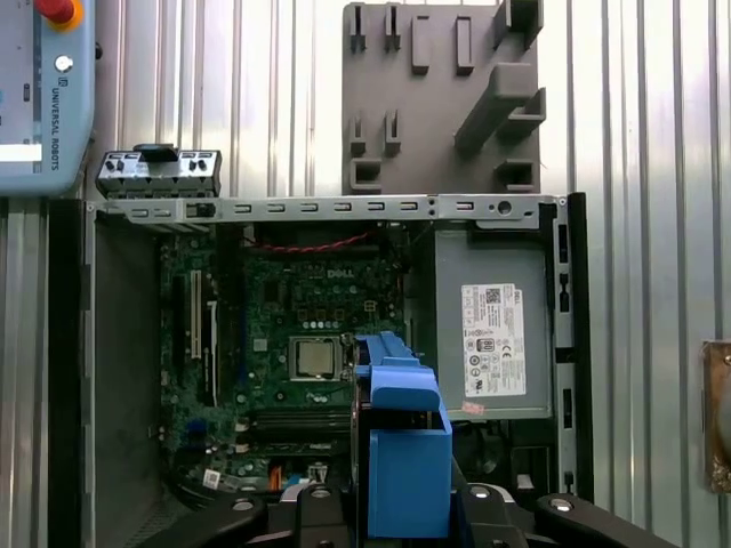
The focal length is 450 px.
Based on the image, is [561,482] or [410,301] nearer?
[561,482]

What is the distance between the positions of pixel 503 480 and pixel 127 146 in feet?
1.699

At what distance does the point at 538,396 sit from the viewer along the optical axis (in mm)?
312

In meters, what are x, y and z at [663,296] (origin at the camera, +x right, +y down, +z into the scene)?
(0.317, 0.018, 0.477)

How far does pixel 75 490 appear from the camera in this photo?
0.947 feet

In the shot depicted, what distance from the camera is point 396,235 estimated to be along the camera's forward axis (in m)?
0.445

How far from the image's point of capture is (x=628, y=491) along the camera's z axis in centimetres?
47.1

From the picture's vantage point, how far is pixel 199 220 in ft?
0.979

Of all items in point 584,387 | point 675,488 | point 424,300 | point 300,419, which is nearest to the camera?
point 584,387

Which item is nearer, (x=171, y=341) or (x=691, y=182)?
(x=171, y=341)

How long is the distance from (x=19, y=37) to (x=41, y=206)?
16.4 centimetres

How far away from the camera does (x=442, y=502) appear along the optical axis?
110 millimetres

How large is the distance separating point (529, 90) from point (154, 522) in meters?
0.478

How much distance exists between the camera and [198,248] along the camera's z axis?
45.1cm

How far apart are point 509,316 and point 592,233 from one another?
22.9 cm

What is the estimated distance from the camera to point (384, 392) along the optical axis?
0.111 m

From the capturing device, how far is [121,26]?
47.5 cm

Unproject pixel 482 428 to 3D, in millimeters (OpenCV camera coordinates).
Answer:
(119, 152, 458)

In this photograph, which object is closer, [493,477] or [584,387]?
[584,387]

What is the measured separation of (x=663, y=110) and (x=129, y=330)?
22.81 inches

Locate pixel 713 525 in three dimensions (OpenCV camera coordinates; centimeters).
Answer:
(36.5, 25.9, 47.1)

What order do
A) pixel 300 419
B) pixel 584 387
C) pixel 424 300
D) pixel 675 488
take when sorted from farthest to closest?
1. pixel 675 488
2. pixel 300 419
3. pixel 424 300
4. pixel 584 387

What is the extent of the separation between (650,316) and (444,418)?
0.458m
